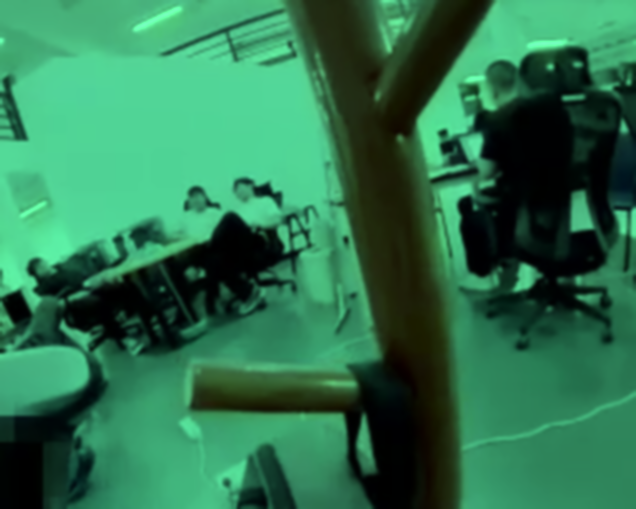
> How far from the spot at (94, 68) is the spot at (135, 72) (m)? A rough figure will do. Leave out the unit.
0.6
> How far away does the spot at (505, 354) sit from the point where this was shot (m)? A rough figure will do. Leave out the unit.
1.5
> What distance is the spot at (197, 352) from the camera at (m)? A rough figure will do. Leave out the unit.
2.5
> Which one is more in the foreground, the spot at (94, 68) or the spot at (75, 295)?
spot at (75, 295)
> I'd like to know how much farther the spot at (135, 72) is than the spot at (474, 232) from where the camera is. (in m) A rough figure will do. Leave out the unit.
1.9
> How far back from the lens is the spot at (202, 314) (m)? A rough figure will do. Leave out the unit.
3.2
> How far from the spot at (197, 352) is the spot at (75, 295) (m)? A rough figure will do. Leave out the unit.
1.3
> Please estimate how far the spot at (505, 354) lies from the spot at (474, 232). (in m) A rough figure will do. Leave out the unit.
0.9
